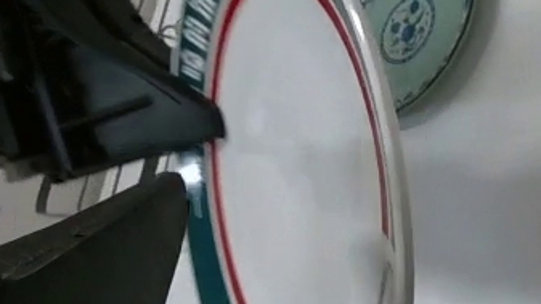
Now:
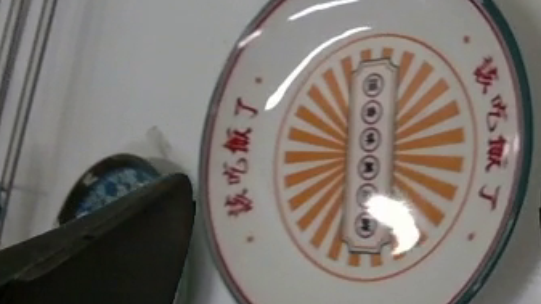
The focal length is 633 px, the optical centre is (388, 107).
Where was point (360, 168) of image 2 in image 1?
out of view
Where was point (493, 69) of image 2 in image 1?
out of view
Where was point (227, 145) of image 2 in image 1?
out of view
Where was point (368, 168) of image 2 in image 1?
out of view
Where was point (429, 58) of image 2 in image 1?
out of view
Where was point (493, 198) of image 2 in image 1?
out of view
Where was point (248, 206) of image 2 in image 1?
out of view
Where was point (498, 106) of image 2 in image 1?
out of view
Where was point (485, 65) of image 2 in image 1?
out of view
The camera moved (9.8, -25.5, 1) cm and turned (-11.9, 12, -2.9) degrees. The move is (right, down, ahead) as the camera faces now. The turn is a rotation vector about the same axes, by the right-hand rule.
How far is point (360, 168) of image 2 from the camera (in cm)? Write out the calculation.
Same point in image 1: out of view, so can't triangulate
Estimated depth ≈ 31.8 cm
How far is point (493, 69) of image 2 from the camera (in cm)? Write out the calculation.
Same point in image 1: out of view, so can't triangulate
Estimated depth ≈ 27.6 cm
